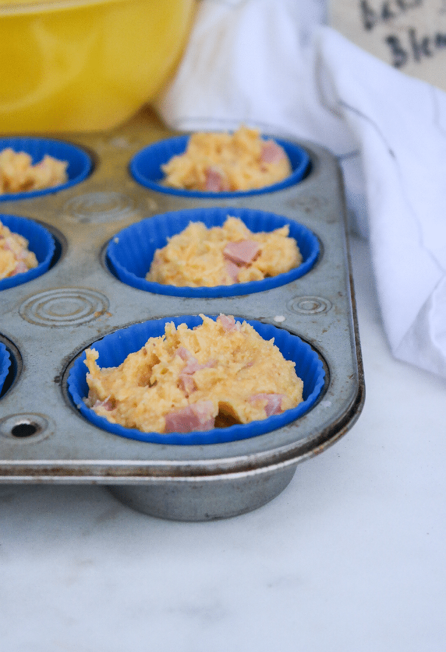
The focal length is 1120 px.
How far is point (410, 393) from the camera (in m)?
0.335
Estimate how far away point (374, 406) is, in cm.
32.9
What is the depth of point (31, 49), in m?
0.407
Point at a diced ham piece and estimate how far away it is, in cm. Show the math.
Location: (190, 418)
Edge pixels: (165, 424), (213, 411)
Size in pixels = √((213 − 165)² + (424 − 411)²) = 50 px
Physical size ≈ 1.3 cm
Depth = focal length × physical size ÷ size in pixels = 1120 × 1.3 ÷ 50 = 29.1 cm
